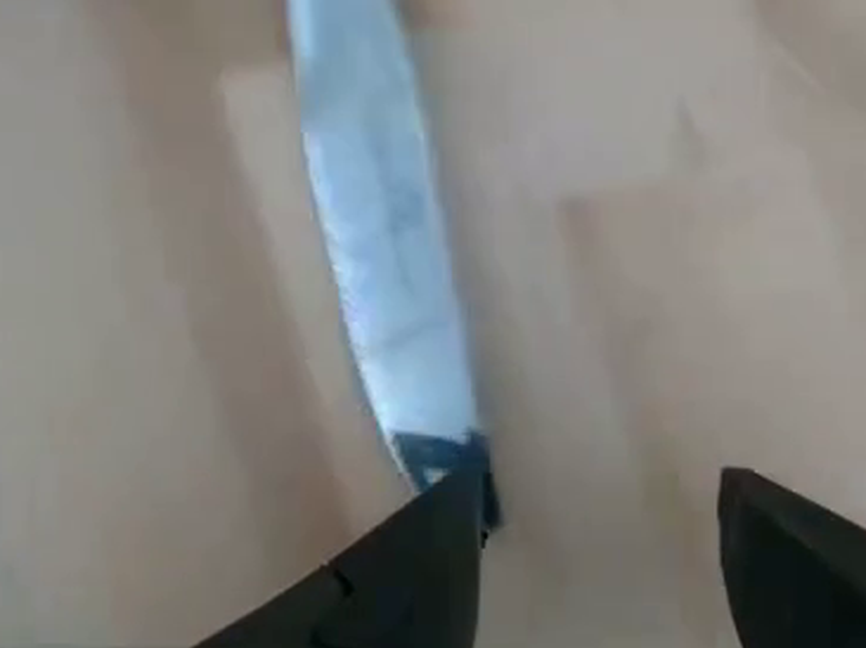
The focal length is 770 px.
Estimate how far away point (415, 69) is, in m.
0.124
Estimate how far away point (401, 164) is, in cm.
12.1
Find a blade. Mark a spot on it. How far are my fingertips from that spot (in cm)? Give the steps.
Where the fingertips would meet: pixel (605, 510), depth ~ 11.0 cm
Blade: pixel (356, 76), depth ~ 12.0 cm
Ahead = object depth - fingertip depth = 12.0 - 11.0 = 1.0 cm
Right of the fingertips ~ -3.8 cm
Down from the fingertips ~ -6.6 cm
Straight-line distance = sqrt(ahead**2 + right**2 + down**2) = sqrt(1.0**2 + (-3.8)**2 + (-6.6)**2) = 7.7 cm
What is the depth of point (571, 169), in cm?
12.7
